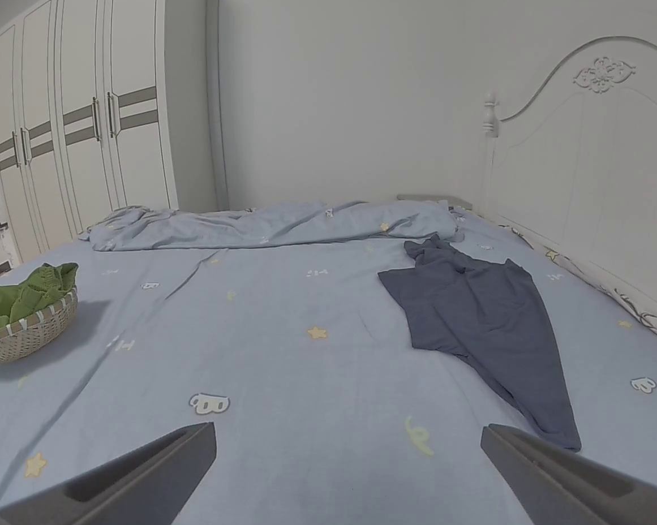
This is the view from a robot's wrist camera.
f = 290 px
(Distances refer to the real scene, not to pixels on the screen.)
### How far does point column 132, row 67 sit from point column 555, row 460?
74 in

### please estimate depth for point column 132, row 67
47 in

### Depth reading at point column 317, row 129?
69 in

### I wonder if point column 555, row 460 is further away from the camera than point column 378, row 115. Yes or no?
No

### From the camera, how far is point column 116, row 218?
44 in

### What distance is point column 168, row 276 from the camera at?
27 in

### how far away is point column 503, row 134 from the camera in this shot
42 in

